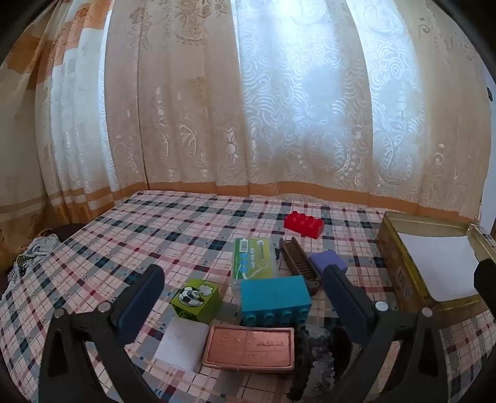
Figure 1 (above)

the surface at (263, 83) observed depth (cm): 30.5
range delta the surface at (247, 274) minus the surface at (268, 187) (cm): -23.2
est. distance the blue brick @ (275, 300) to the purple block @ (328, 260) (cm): 9.8
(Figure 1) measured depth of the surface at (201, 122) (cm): 39.1
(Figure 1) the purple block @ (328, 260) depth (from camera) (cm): 21.2
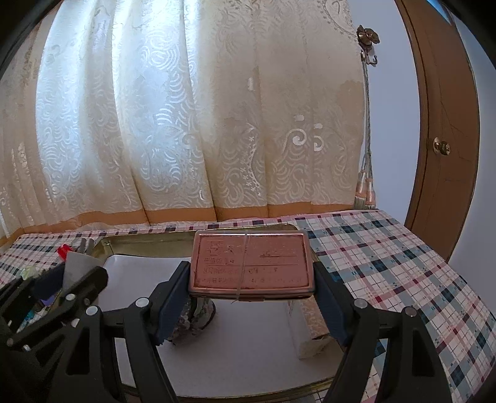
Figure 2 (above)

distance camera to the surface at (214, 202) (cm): 36.0
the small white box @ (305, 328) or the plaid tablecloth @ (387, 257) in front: small white box
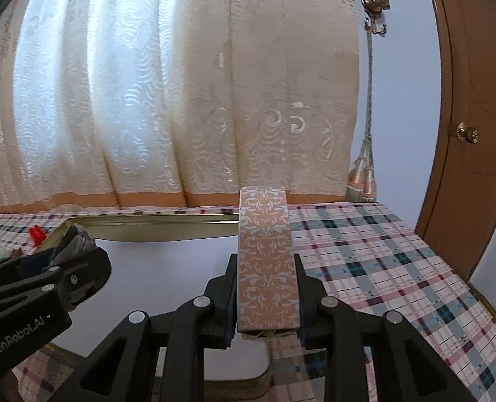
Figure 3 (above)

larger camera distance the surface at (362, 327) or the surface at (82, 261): surface at (82, 261)
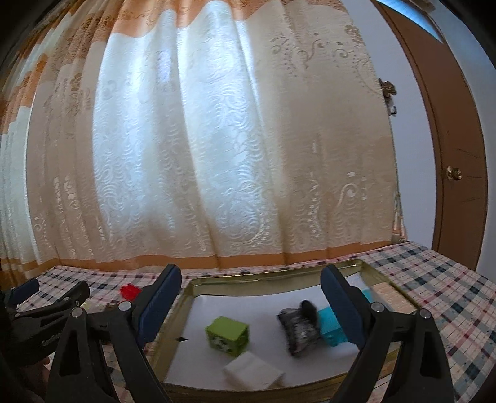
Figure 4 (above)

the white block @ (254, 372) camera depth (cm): 12.9
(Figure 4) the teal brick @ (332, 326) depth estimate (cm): 16.1
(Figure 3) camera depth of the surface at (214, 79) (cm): 28.8
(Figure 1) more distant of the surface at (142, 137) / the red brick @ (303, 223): surface at (142, 137)
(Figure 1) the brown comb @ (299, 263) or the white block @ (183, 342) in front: white block
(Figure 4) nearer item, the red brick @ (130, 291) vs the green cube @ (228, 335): green cube
